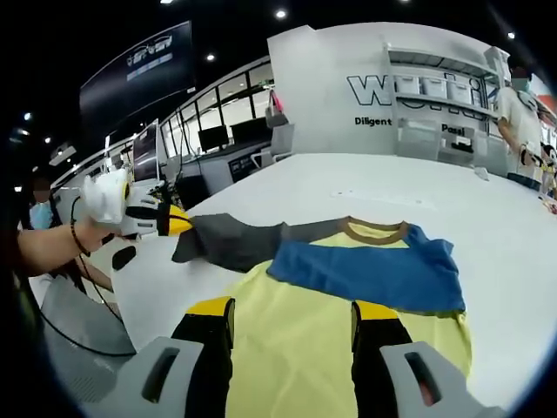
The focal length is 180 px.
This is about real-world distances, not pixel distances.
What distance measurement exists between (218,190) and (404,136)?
2.377 metres

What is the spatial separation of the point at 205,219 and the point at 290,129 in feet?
6.817

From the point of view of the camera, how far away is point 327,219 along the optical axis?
0.406m

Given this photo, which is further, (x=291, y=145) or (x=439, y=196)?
(x=291, y=145)

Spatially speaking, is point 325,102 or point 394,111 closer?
point 394,111

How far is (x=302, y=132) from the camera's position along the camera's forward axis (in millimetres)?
2640

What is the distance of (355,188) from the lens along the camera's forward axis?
533mm

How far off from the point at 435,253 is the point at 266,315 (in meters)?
0.275

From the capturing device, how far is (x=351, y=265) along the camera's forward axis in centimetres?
26.8

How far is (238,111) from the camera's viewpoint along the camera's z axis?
3.589 metres

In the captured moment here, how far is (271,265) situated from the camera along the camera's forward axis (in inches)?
11.57

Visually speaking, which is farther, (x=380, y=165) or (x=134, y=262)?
(x=380, y=165)

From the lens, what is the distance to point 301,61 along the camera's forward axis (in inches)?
79.15

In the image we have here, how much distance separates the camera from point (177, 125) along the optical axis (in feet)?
15.446

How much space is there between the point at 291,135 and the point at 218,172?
3.397 feet

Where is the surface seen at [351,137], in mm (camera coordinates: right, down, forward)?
(906, -1177, 2382)

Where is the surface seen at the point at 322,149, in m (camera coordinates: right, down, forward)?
(0.518, -1.058, 2.660)
